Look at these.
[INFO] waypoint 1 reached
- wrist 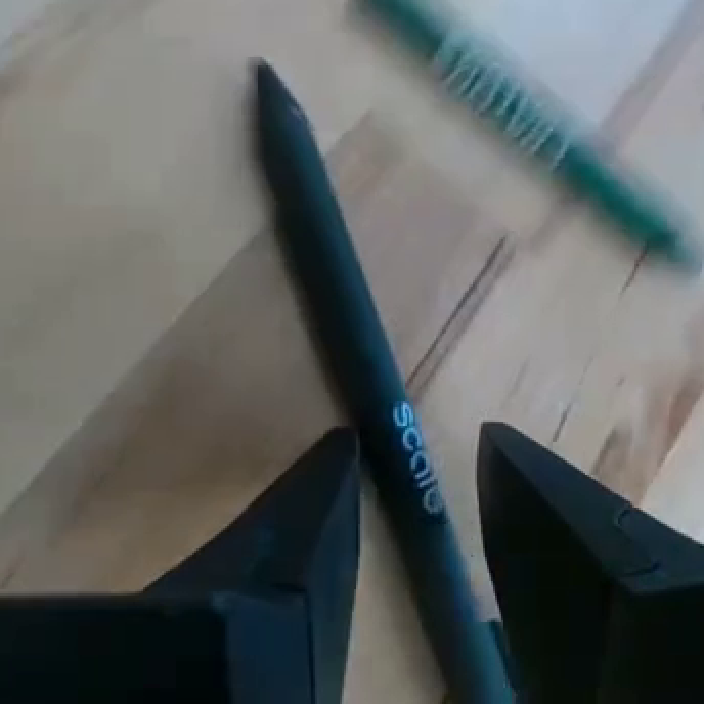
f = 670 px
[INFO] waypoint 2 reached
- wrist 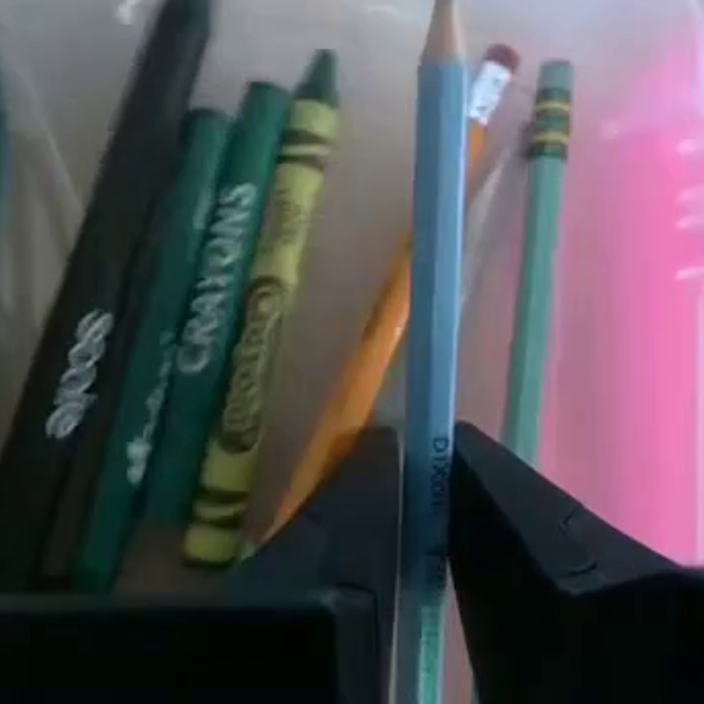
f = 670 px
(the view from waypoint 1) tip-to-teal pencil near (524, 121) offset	2.5cm to the right; 4.9cm up; 5.0cm forward
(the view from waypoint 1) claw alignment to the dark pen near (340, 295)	1.3cm to the left; 2.3cm up
